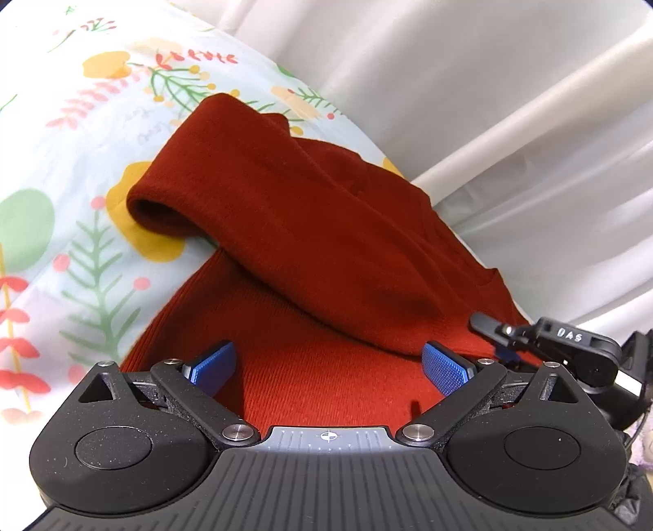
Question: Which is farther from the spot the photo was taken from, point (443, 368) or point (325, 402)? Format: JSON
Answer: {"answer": "point (325, 402)"}

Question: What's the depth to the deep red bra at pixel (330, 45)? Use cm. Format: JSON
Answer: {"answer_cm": null}

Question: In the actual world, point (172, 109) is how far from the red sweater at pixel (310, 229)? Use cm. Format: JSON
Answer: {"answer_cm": 16.9}

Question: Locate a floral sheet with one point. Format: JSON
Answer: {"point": [82, 163]}

